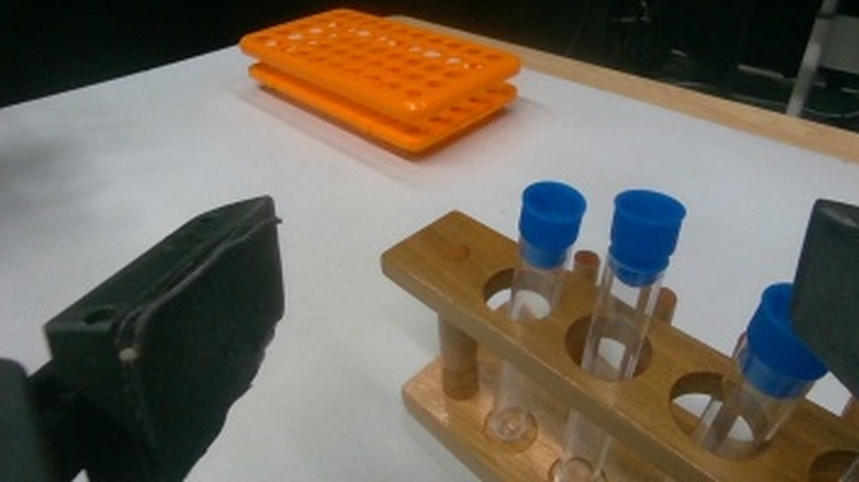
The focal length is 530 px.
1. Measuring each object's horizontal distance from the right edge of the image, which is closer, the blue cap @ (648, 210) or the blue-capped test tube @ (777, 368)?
the blue-capped test tube
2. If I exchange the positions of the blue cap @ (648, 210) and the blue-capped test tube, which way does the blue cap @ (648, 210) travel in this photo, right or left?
right
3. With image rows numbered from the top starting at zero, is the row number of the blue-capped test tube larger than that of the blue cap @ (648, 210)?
yes
